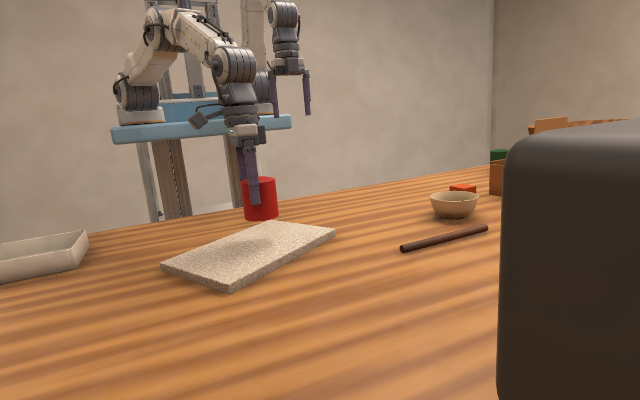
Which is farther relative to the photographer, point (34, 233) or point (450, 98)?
point (450, 98)

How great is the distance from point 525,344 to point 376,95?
3.703 meters

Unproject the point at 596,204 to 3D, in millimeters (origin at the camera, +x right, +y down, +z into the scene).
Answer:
(117, 2, 150)

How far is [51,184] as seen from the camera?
8.814 ft

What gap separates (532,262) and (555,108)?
428.3 centimetres

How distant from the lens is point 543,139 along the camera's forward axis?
17.5 centimetres

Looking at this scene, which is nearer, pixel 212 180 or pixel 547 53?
pixel 212 180

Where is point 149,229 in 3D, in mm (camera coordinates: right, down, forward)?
(-465, 80, 968)

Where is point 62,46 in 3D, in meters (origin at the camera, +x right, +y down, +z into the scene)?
(-1.863, -1.111, 2.572)

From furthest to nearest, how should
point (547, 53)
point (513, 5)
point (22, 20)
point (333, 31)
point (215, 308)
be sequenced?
point (513, 5), point (547, 53), point (333, 31), point (22, 20), point (215, 308)

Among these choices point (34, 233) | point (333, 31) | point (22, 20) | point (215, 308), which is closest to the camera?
point (215, 308)

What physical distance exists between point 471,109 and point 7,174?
4477 mm

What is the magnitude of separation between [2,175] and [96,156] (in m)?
0.606

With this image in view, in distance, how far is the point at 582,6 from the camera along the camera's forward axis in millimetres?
3282

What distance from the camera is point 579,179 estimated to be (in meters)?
0.154

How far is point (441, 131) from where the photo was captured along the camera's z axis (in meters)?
4.102

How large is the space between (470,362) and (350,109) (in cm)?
340.1

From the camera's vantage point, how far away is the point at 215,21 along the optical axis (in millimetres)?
1266

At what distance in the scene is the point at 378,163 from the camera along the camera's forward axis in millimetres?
3830

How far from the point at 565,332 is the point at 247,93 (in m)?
0.602

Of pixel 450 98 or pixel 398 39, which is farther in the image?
pixel 450 98

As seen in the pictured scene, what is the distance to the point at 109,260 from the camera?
2.470ft

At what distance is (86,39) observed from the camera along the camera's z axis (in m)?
2.621
